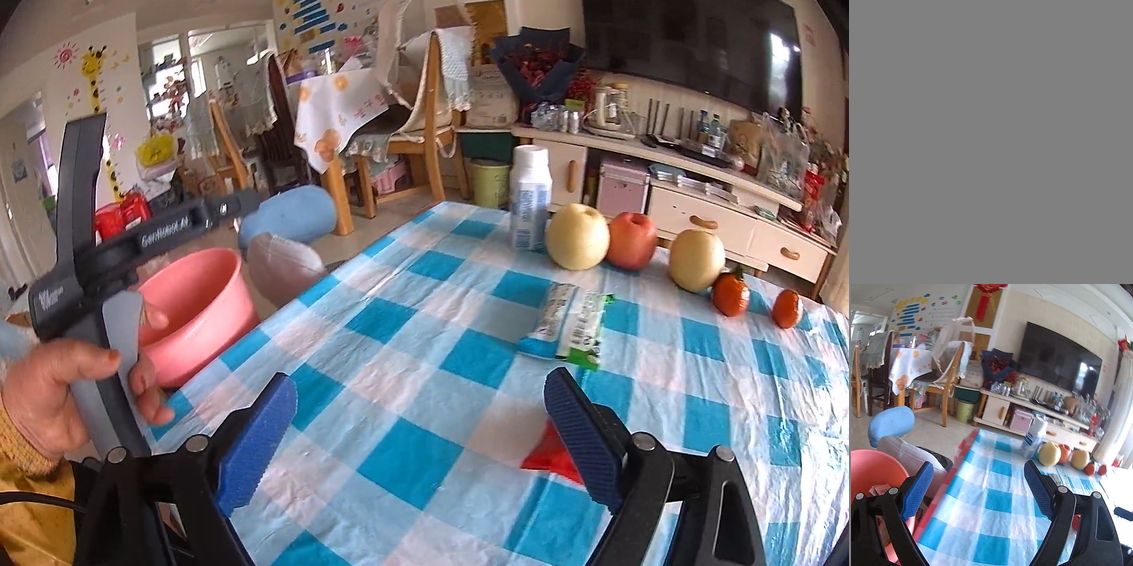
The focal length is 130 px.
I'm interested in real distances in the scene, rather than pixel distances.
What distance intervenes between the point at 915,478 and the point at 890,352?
4.135 feet

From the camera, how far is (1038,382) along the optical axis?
5.195 ft

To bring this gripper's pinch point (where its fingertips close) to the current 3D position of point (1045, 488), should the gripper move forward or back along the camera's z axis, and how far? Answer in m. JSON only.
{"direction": "back", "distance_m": 0.056}

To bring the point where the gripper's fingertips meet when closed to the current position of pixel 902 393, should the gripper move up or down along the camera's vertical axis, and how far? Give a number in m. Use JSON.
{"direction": "up", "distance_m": 0.334}

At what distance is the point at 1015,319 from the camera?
1295mm

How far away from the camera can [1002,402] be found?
1410 mm

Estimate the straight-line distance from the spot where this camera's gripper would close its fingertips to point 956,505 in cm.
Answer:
14.2

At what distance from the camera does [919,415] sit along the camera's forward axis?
144.2 cm

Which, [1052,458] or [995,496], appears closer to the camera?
[995,496]

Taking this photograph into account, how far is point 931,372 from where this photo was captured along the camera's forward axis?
1.195 m

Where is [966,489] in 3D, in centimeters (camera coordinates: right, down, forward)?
(-5.0, 13.2, 24.9)

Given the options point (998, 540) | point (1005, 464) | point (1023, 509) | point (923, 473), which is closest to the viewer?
point (923, 473)

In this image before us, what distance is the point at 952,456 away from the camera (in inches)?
39.62

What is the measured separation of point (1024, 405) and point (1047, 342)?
0.894 m

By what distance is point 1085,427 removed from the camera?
4.644 feet

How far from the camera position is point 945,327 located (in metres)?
0.911

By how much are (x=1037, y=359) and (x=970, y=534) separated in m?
1.708

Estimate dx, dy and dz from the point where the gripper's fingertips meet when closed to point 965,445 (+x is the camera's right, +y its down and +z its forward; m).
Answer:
(-0.070, 0.025, 0.277)

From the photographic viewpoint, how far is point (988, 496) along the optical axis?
0.816 feet

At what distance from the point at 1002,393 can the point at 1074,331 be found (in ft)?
4.688

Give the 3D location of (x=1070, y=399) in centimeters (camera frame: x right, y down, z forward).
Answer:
(107.3, -34.7, 155.9)

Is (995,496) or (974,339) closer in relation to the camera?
(995,496)

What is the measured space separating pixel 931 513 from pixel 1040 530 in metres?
0.207

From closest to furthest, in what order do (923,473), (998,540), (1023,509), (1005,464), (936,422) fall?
(923,473), (998,540), (1023,509), (1005,464), (936,422)

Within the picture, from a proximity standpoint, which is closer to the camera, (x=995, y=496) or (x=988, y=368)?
(x=995, y=496)

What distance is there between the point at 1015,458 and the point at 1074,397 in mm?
1658

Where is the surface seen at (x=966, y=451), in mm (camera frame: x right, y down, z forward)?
(-72, 76, 366)
